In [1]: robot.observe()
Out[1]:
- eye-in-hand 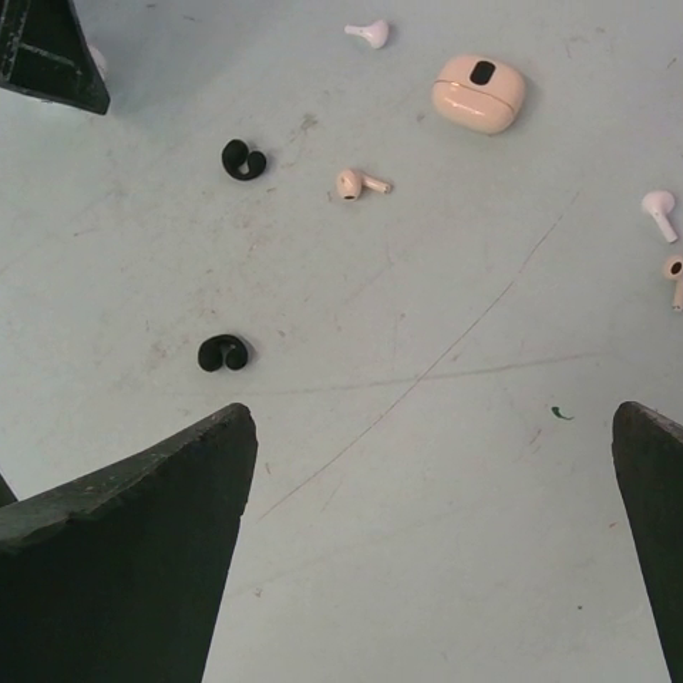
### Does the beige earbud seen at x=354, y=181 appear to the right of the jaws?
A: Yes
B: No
B

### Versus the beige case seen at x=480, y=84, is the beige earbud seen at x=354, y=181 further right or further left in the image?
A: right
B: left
B

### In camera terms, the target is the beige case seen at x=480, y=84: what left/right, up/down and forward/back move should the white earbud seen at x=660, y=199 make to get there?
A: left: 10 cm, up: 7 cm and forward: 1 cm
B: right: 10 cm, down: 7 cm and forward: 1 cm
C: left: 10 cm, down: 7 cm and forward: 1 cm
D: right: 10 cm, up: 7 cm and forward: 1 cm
A

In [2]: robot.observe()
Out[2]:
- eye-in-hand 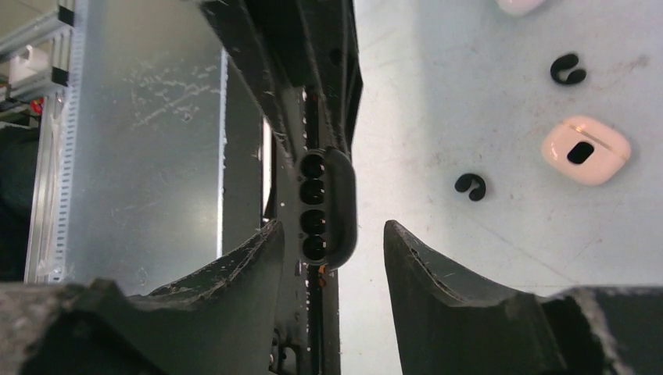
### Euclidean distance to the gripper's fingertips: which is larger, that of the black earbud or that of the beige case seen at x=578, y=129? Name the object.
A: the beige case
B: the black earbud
A

